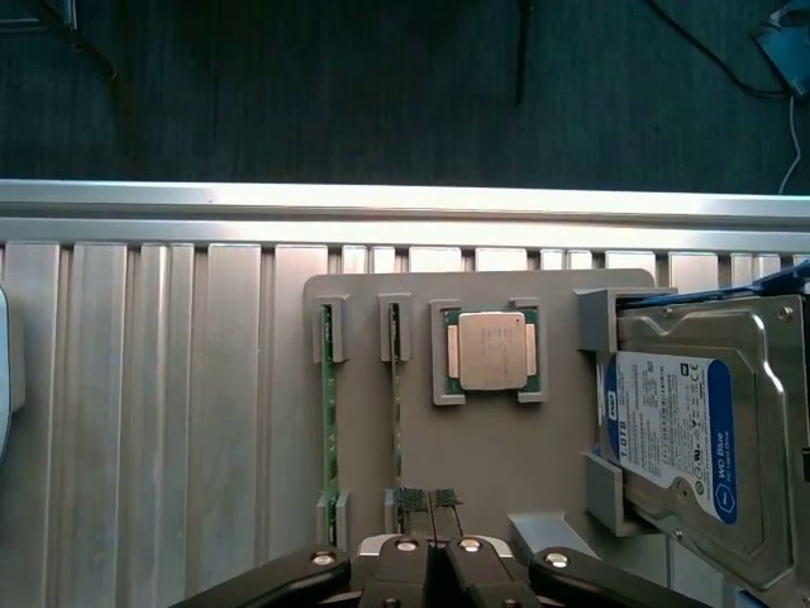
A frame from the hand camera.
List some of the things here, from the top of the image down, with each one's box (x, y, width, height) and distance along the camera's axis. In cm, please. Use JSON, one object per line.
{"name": "silver CPU processor", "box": [600, 295, 210, 310], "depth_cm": 19.0}
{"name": "green RAM module", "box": [389, 304, 13, 184], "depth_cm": 27.0}
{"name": "green RAM module", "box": [321, 305, 18, 240], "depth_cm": 26.7}
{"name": "silver CPU processor", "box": [458, 312, 76, 78], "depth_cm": 27.7}

